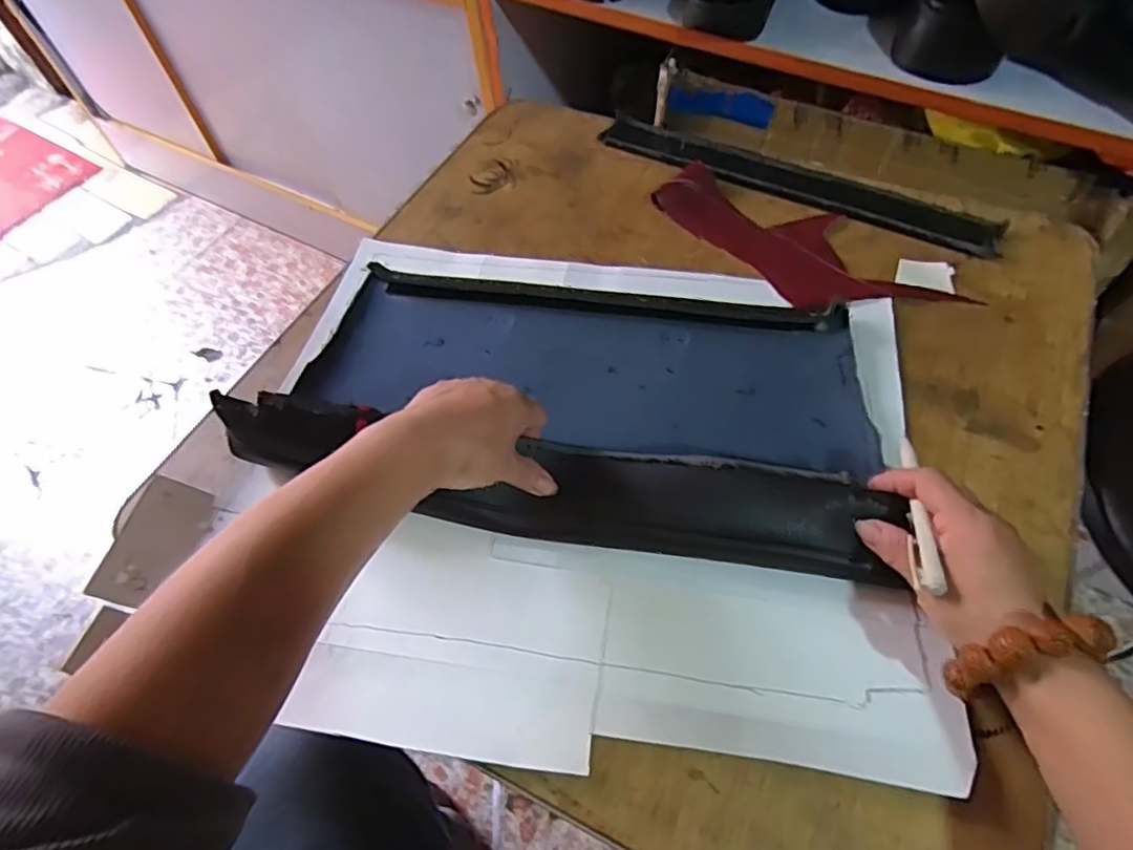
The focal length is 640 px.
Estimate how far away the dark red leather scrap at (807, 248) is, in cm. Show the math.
Endpoints: (651, 196), (984, 303)
True span ≈ 31.0 cm
Apparent span = √((984 − 651)² + (303 − 196)²) = 350 px
Distance = focal length × true span ÷ apparent span = 640 × 31.0 ÷ 350 = 56.7 cm
